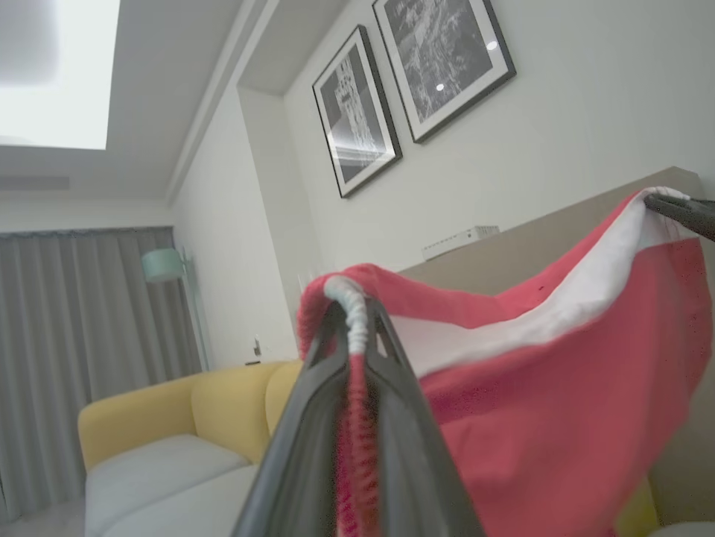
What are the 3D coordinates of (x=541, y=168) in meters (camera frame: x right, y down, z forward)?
(0.541, -0.294, 1.073)

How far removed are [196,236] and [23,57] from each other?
145.5 centimetres

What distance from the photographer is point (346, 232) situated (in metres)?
1.817

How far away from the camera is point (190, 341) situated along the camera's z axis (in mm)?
3375

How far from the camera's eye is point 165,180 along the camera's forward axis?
324.1 cm

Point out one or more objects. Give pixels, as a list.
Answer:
- garment (548,358)

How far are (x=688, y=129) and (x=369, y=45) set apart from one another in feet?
3.979

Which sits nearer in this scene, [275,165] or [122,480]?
[122,480]

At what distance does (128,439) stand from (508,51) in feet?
8.935

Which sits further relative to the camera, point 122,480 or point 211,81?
point 211,81

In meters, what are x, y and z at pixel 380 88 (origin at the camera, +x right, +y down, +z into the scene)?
(0.097, -0.743, 1.524)

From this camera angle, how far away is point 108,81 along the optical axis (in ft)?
6.767

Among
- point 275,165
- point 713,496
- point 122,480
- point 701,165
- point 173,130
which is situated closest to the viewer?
point 713,496

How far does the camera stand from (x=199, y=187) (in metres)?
2.719

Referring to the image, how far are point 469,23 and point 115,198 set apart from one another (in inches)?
131.97

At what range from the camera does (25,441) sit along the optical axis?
2.480m

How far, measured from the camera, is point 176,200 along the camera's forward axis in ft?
10.781

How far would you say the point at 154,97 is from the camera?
7.453 ft
